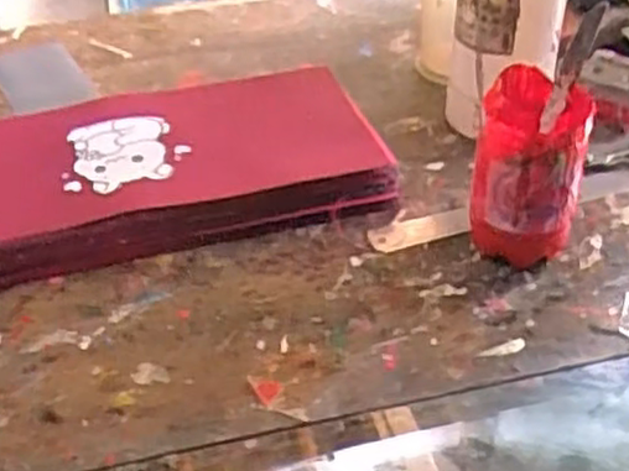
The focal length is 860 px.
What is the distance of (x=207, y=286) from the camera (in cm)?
56.8

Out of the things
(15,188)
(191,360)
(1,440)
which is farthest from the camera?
(15,188)

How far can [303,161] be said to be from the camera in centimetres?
60.0

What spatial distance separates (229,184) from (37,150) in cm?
15.0

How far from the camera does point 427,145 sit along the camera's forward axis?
0.703 meters

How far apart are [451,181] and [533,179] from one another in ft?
0.473

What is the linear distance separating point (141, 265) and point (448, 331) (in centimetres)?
21.1

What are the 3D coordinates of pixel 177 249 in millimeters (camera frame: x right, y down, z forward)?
(-95, 10, 598)

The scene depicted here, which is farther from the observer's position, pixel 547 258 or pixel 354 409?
pixel 547 258

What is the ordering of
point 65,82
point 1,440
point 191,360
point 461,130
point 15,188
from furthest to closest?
1. point 65,82
2. point 461,130
3. point 15,188
4. point 191,360
5. point 1,440

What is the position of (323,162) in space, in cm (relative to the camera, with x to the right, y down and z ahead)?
(0.6, -5.1, 60.0)

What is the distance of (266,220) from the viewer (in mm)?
606

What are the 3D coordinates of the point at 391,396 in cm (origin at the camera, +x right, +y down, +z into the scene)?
(4.5, 9.3, 49.5)

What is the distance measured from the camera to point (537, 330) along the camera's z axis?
1.744 ft

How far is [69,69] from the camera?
82.0 centimetres

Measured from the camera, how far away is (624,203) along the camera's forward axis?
2.077ft

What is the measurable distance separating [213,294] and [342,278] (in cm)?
8.7

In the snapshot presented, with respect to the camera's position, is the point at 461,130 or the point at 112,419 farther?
the point at 461,130

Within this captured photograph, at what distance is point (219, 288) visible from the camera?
56.5 cm

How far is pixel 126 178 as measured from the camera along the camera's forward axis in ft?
1.992

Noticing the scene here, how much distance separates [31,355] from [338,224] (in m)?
0.228

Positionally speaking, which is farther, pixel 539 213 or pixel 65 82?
pixel 65 82
